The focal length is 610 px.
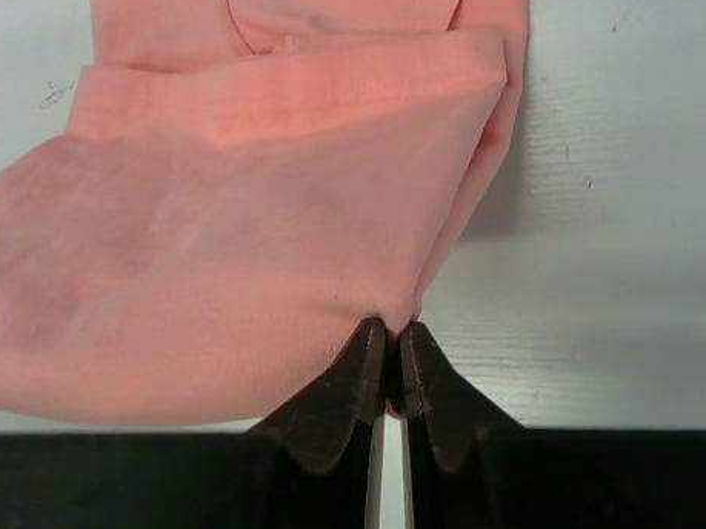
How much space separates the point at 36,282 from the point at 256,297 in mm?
96

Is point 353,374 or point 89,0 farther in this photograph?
point 89,0

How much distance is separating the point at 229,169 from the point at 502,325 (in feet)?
0.48

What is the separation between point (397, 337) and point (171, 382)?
7.2 centimetres

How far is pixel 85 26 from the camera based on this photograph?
0.35 m

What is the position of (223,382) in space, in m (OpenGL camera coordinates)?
(-0.035, -0.032, -0.167)

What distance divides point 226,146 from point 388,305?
0.18 m

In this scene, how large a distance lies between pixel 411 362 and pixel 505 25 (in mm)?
202

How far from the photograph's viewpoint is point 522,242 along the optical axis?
27.4 cm

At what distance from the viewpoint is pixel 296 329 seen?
0.16 metres

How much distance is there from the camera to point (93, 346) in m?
0.19

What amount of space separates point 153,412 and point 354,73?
0.562ft

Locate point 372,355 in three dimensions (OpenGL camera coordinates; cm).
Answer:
(0.4, -1.8, -12.0)

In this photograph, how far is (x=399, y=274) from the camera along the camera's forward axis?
0.487ft

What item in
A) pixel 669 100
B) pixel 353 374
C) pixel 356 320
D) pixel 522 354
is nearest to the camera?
pixel 353 374

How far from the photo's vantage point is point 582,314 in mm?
268

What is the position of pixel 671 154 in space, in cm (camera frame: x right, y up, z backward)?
(13.7, 4.7, -25.0)

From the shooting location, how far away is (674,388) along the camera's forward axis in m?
0.26

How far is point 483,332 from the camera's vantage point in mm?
284

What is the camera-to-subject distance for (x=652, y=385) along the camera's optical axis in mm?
260

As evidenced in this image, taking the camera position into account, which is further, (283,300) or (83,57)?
(83,57)

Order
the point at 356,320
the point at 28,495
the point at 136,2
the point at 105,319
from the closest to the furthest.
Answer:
the point at 28,495, the point at 356,320, the point at 105,319, the point at 136,2

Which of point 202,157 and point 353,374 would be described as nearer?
point 353,374
